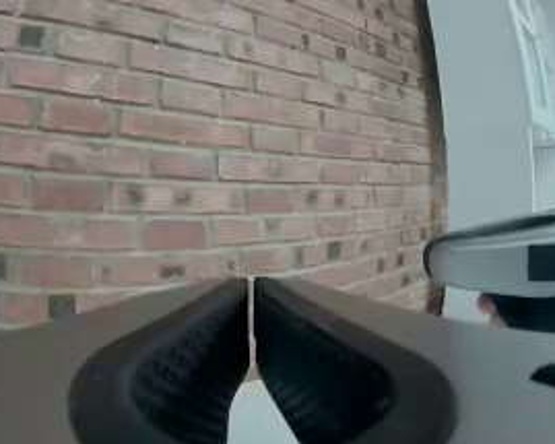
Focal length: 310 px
deeper object, the spot at pixel (395, 337) vs the spot at pixel (339, 40) - The spot at pixel (339, 40).
the spot at pixel (34, 11) to the spot at pixel (217, 56) dist - 34.0cm.
estimated depth of the spot at pixel (452, 215) - 92.6cm.
Euclidean distance the spot at pixel (211, 224) to the spot at pixel (13, 27) - 47.6cm.
deeper object, the spot at pixel (217, 56) vs the spot at pixel (13, 27) - The spot at pixel (217, 56).
distance from the spot at pixel (339, 40) to the spot at pixel (395, 337) - 80.8cm.
depth at the spot at pixel (34, 11) - 33.3cm.
